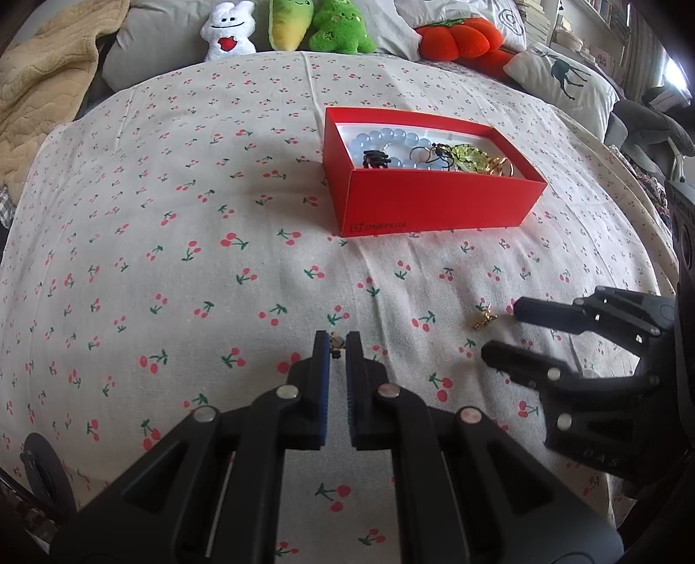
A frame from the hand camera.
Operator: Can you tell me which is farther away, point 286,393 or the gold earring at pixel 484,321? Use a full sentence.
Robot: From the camera's viewpoint, the farther of point 286,393 and the gold earring at pixel 484,321 is the gold earring at pixel 484,321.
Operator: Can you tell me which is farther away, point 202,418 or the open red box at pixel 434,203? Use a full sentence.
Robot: From the camera's viewpoint, the farther of point 202,418 and the open red box at pixel 434,203 is the open red box at pixel 434,203.
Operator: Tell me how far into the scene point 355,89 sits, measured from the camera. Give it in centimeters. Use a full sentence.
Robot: The estimated depth of point 355,89 from the camera is 31.4 cm.
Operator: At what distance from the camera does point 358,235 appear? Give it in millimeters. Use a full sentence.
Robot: Seen from the camera, point 358,235 lies at a depth of 181 mm.
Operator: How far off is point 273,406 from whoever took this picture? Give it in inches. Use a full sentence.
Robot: The camera is separated from point 273,406 by 2.8 in.
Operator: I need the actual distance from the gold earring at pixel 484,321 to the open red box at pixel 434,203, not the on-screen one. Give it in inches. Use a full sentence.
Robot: The direct distance between the gold earring at pixel 484,321 and the open red box at pixel 434,203 works out to 3.3 in.
